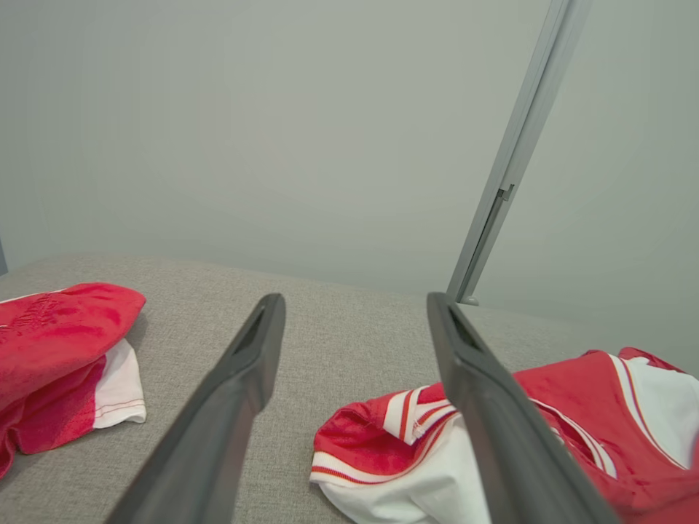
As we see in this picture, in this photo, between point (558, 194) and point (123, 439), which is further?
point (558, 194)

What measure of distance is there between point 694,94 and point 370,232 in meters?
0.67

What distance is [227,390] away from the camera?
0.07 meters

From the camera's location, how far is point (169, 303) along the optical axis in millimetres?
342

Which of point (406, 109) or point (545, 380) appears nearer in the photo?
point (545, 380)

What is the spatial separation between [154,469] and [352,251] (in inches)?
26.57

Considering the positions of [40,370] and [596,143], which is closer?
[40,370]

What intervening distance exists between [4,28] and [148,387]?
2.235ft

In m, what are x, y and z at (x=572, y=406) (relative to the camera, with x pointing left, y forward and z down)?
(-0.176, 0.264, 0.114)

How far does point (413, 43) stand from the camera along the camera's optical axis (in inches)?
23.22

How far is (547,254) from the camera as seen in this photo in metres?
0.76

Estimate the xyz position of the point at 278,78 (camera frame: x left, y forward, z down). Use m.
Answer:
(0.117, 0.604, -0.304)

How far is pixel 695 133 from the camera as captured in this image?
662 mm

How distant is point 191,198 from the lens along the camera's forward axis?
0.67 meters

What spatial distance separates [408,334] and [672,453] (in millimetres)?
230

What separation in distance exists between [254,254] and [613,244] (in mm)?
771

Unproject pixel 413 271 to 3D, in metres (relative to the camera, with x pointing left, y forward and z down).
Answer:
(-0.136, 0.753, 0.020)

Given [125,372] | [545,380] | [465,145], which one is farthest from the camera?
[465,145]

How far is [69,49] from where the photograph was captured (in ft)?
1.87

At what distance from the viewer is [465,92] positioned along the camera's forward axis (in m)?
0.62

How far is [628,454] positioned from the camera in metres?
0.23

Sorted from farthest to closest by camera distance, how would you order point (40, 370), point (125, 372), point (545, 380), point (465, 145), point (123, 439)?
point (465, 145)
point (545, 380)
point (125, 372)
point (123, 439)
point (40, 370)

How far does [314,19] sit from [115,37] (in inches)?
12.38
